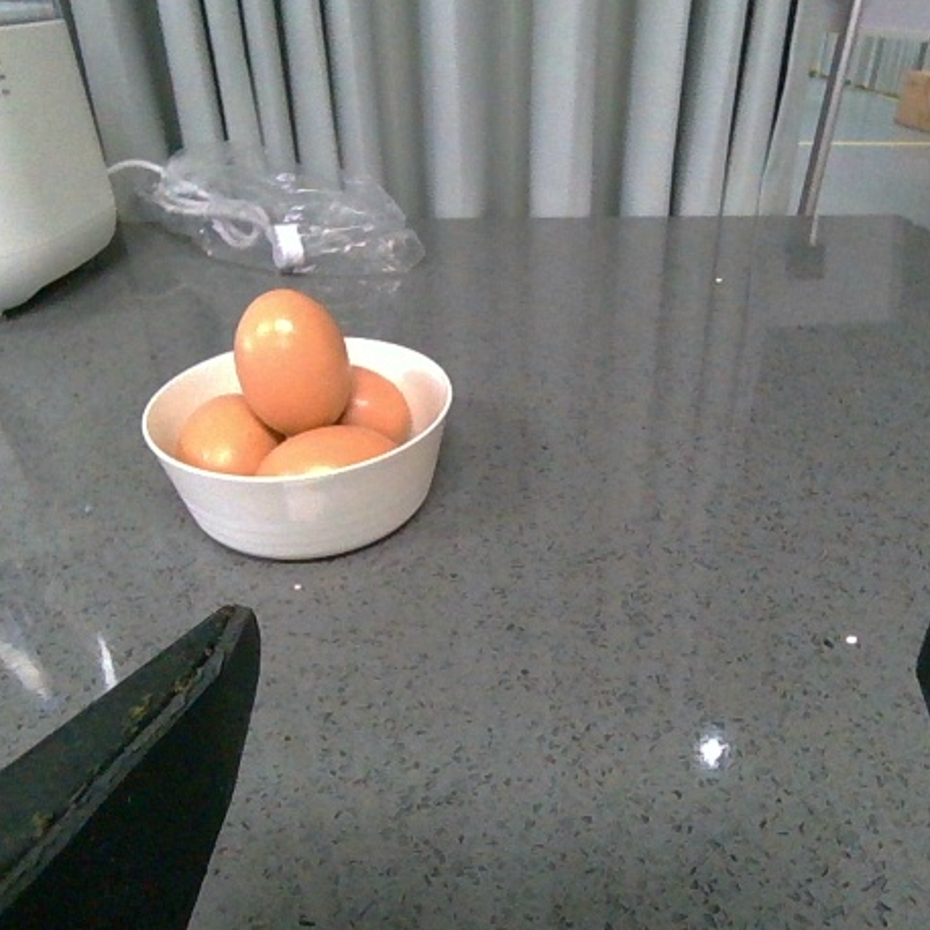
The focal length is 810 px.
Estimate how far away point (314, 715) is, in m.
0.249
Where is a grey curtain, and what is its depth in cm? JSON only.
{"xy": [471, 76], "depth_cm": 69.3}
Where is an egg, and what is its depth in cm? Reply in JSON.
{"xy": [289, 361], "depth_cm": 30.1}
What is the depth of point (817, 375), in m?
0.454
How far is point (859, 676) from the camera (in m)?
0.261
